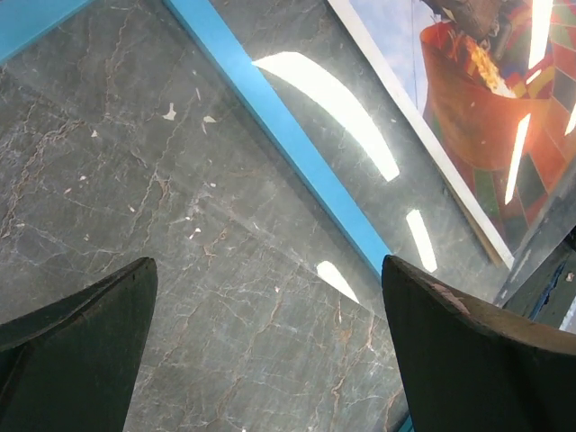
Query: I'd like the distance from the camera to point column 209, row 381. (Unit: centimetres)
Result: 26.4 cm from the camera.
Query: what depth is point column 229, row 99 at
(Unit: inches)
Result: 10.1 in, roughly.
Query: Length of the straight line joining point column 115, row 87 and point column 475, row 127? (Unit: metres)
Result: It's about 0.314 m.
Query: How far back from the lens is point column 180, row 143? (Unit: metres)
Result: Point column 180, row 143 sits about 0.244 m away.
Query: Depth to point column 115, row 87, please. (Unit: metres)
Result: It's 0.223 m away.
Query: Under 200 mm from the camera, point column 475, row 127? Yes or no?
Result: No.
